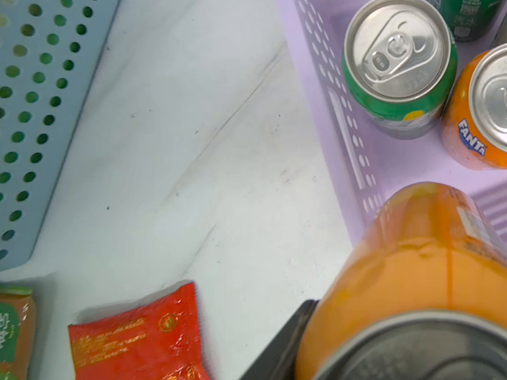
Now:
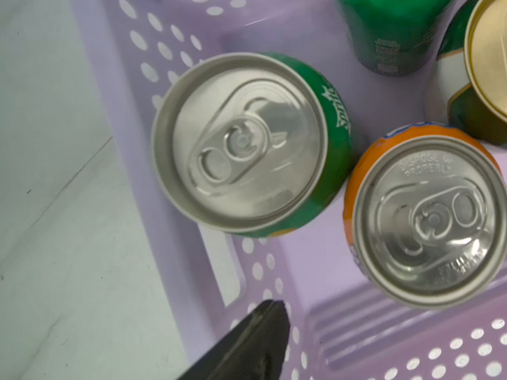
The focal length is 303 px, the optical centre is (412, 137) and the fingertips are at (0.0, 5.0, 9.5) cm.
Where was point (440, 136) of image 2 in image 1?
out of view
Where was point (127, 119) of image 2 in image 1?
[303, 52]
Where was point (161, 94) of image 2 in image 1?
[315, 42]
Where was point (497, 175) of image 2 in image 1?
out of view
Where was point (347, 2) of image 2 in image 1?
out of view
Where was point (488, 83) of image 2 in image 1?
out of view
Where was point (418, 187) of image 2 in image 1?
out of view
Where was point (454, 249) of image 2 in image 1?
out of view
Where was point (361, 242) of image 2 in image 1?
[473, 110]
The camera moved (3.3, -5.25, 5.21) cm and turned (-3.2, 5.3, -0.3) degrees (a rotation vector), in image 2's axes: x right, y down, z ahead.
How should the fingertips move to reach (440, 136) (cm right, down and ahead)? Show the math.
Match in image 1: out of view, so can't triangulate
Depth by eye ≈ 10.1 cm
Right of the camera = (x − centre x) × depth / focal length = (440 − 412) × 10.1 / 303 = 0.9 cm
Down from the camera = (y − centre y) × depth / focal length = (136 − 137) × 10.1 / 303 = 0.0 cm
Offset = (right, down, depth) − fingertips = (0.9, 0.0, 10.1) − (0.0, 5.0, 9.5) = (0.9, -5.0, 0.6) cm
Would the fingertips close on that exact spot? no
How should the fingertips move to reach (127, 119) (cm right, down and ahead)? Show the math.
Match in image 1: (303, 52)
Lens distortion: small
Corrected for the turn = (303, 52) rotated by (3.2, -5.3, 0.3) degrees = (268, 29)
Shift in x = 268 − 127 = 141 px
Pixels from centre = 268 − 412 = -144 px
Depth = (focal length × move right − pixels from centre × move ahead) / shift = (303 × 3.3 − (-144) × 5.21) / 141 = (999.9 − (-750.24)) / 141 = 1750.14 / 141 = 12.4 cm
Right of the camera = (x − centre x) × depth / focal length = (127 − 412) × 12.4 / 303 = -11.7 cm
Down from the camera = (y − centre y) × depth / focal length = (119 − 137) × 12.4 / 303 = -0.7 cm
Offset = (right, down, depth) − fingertips = (-11.7, -0.7, 12.4) − (0.0, 5.0, 9.5) = (-11.7, -5.7, 2.9) cm
Would the fingertips close on that exact spot? no
